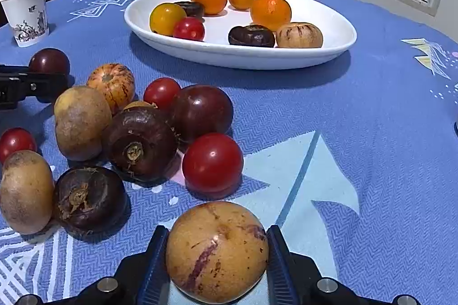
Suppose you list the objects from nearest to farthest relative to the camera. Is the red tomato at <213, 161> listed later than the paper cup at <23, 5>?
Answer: No
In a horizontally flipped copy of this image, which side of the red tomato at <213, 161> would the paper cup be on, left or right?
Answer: Right
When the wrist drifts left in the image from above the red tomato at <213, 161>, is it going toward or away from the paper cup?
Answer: Toward
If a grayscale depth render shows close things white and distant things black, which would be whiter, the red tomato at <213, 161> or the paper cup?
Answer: The red tomato
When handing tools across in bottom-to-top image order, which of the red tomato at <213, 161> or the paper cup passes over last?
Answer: The paper cup
